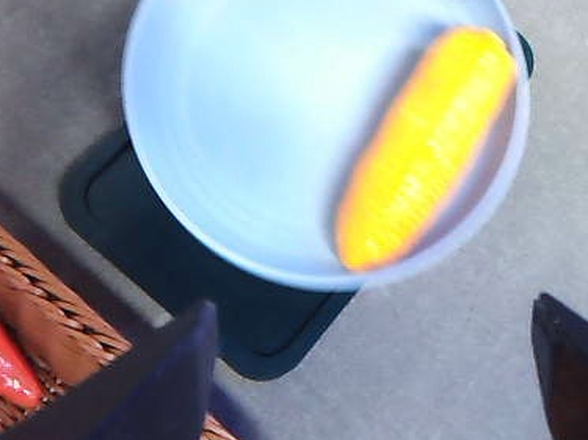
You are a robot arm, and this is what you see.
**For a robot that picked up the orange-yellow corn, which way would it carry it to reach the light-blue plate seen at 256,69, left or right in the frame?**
left

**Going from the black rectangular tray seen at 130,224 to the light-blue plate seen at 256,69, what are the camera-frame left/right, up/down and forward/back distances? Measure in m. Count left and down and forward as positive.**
-0.069, -0.087, 0.003

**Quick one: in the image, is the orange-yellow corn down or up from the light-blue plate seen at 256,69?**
down

